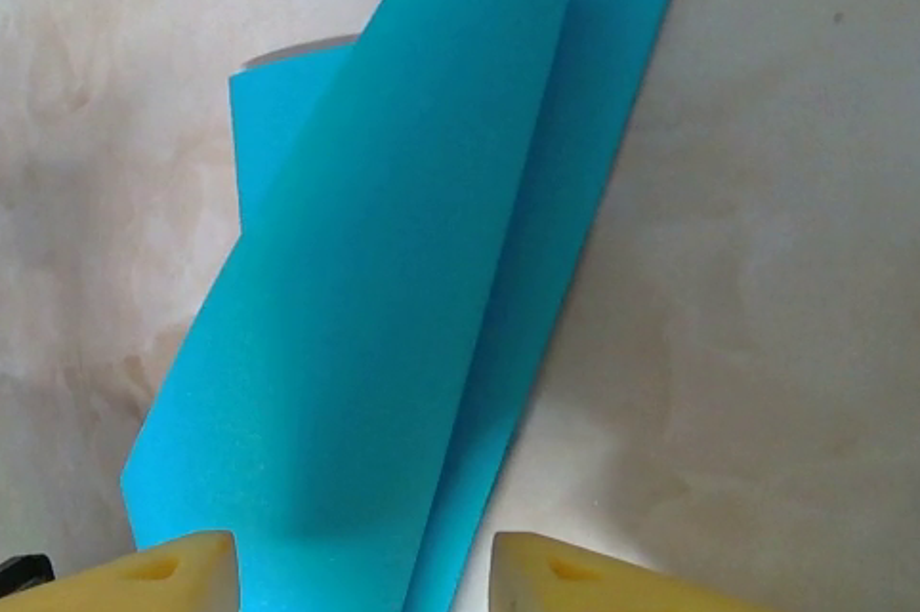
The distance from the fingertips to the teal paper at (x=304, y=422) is 2.1 cm.
